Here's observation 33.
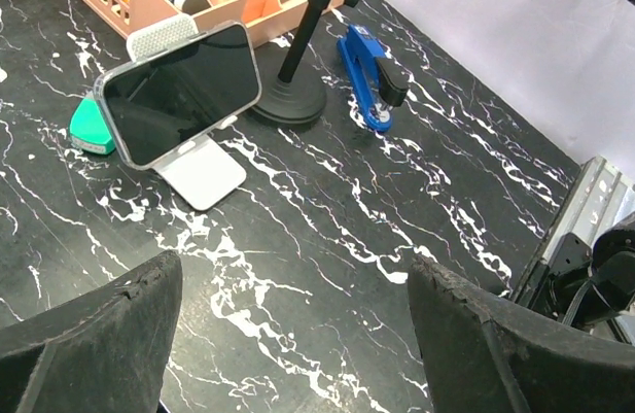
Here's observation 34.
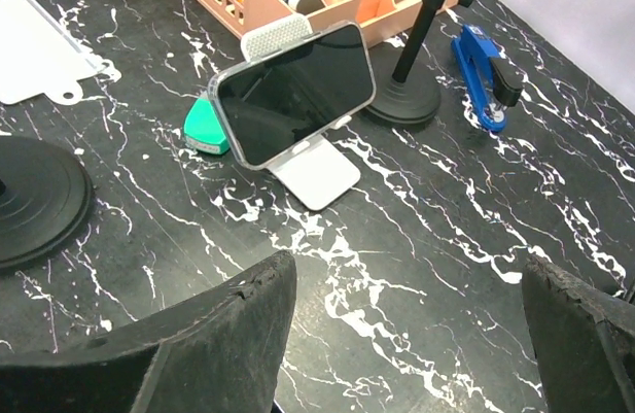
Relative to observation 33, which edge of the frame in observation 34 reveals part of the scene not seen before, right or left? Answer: left
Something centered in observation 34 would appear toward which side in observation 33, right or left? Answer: left
